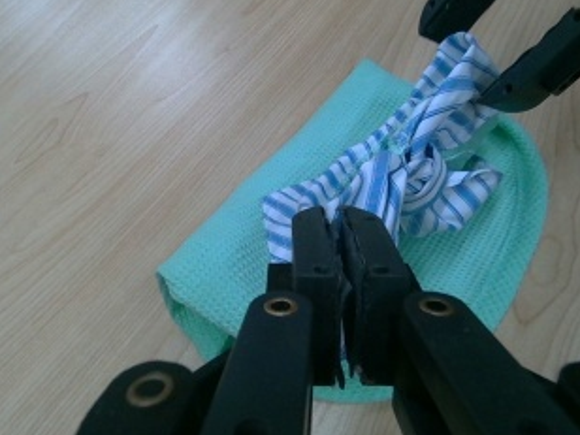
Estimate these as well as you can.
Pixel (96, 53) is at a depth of 11.1in.
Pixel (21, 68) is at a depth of 11.2in.
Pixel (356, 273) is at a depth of 3.2in.
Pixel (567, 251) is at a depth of 7.1in.
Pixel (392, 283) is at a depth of 3.0in.
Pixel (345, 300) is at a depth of 3.5in.
